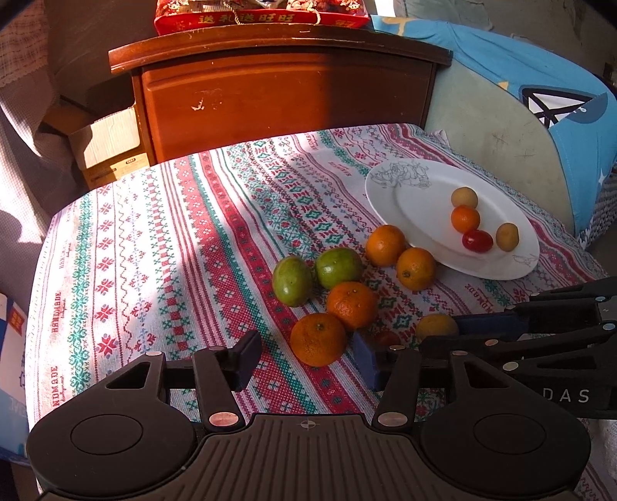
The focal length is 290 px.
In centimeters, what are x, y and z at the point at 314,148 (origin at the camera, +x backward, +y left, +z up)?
(-35.6, -0.6, 15.5)

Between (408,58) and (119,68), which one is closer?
(119,68)

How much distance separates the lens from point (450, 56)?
34.2 centimetres

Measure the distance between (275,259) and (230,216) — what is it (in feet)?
0.231

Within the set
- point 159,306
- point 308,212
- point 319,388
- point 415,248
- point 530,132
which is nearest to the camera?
point 319,388

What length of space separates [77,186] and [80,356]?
38.7 cm

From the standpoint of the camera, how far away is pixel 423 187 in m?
0.307

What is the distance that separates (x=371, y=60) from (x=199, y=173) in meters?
0.283

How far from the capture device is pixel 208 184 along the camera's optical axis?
28.7 centimetres

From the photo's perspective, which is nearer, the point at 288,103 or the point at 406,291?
the point at 406,291

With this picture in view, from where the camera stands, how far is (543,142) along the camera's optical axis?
0.879ft

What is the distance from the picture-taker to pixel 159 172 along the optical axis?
28.1 cm

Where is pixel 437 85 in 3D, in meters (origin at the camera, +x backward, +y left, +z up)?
(-0.401, -0.226, 0.321)

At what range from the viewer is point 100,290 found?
187 mm

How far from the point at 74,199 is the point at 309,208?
1.422 feet

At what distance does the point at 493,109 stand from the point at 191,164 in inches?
17.06

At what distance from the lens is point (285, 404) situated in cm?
14.9

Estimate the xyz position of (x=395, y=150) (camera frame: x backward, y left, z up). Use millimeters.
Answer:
(-376, -123, 166)

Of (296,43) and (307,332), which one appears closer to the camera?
(307,332)

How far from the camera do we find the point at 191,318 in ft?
0.593

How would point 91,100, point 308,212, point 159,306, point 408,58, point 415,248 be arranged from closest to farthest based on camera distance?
point 159,306
point 415,248
point 308,212
point 408,58
point 91,100

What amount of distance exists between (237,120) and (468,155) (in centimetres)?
36.4

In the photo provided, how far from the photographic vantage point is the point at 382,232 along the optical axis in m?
0.211
